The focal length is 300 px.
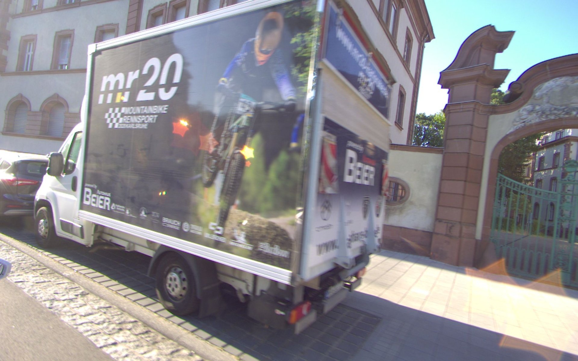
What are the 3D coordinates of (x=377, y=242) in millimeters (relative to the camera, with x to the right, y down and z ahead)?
(1064, 637, 3611)

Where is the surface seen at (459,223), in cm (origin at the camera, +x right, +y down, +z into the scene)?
(446, 89, 781)

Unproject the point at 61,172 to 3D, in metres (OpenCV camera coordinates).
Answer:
(-3.63, -0.25, 4.70)

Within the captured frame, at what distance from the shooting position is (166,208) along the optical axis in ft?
10.1

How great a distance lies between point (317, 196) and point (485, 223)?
7406mm

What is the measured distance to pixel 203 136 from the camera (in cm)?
287

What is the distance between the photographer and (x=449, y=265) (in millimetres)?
7699

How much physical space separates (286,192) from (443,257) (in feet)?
23.2

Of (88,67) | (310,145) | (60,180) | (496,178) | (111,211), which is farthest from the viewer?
(496,178)

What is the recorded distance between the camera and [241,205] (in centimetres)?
259

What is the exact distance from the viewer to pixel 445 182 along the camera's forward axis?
8.11 m

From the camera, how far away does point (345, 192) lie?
284 centimetres

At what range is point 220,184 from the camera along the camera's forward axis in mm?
2745

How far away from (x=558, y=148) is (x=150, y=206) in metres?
64.7

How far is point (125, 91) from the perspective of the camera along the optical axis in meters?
3.57

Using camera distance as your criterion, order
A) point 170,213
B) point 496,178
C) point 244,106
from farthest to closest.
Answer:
point 496,178, point 170,213, point 244,106

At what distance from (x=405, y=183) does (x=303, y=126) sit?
23.2ft

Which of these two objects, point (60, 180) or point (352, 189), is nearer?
point (352, 189)

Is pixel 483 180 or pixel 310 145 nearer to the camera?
pixel 310 145

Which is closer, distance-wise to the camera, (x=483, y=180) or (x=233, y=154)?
(x=233, y=154)

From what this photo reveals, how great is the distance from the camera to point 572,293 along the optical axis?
21.2ft

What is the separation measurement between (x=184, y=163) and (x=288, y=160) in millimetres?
1215

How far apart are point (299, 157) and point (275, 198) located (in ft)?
1.25
